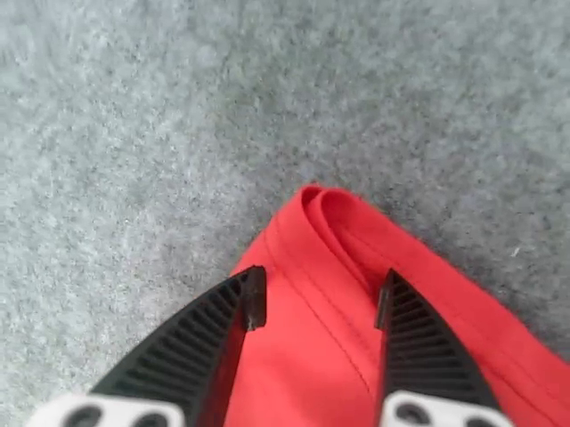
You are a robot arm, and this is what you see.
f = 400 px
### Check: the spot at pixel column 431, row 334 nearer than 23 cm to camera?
Yes.

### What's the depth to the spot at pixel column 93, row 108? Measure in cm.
~17.2 cm.

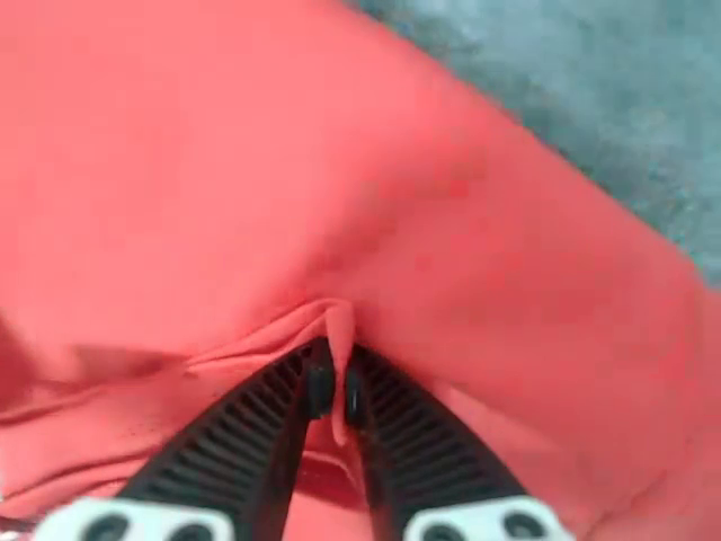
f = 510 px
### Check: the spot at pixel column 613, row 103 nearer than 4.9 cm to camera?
No.

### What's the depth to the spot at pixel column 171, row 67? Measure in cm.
~10.1 cm.

